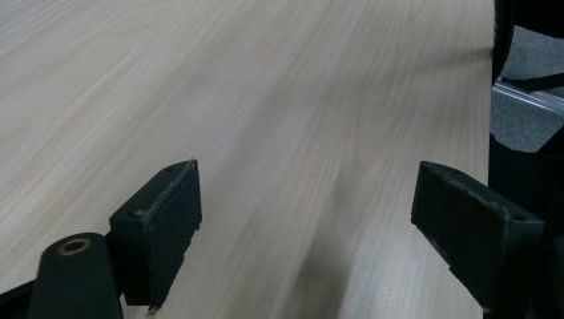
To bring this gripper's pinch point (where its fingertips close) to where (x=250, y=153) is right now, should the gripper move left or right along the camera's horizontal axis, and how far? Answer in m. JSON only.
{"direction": "left", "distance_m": 0.026}

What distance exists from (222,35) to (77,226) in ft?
0.48

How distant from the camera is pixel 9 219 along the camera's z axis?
126 millimetres

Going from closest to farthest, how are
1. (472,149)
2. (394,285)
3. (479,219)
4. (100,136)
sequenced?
(479,219) → (394,285) → (100,136) → (472,149)

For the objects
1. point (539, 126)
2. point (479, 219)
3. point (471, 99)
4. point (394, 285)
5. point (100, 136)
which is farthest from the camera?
point (539, 126)

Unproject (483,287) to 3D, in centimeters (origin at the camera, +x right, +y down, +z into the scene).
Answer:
(4.9, 3.1, 6.9)

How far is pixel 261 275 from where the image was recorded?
0.12m

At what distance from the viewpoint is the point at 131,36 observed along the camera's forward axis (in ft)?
0.63

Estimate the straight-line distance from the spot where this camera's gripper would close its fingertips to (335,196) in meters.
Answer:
0.04

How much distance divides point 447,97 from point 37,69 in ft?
0.84

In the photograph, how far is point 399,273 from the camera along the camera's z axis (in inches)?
5.16

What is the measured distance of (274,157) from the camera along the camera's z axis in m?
0.15

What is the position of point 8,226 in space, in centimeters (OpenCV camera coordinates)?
(-11.9, 2.9, 12.5)

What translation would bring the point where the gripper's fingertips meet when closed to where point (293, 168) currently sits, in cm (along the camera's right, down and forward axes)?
(-0.4, -0.3, 3.9)

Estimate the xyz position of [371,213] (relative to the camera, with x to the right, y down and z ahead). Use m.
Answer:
(0.045, 0.027, 0.144)

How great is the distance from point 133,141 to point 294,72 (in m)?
0.11

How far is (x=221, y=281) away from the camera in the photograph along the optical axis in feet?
0.40

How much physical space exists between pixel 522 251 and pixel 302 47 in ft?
0.57

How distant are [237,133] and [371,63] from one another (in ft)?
0.36

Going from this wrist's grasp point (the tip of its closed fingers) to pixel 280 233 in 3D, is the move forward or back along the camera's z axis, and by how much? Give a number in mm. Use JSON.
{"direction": "forward", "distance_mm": 21}

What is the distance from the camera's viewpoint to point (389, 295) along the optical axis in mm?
126

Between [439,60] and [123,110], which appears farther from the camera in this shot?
[439,60]

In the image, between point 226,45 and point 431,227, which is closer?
point 431,227

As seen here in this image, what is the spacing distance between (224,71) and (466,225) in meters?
0.16

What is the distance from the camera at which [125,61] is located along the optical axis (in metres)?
0.18

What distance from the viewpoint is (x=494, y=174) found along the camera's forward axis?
263 mm

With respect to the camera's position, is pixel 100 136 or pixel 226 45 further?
pixel 226 45
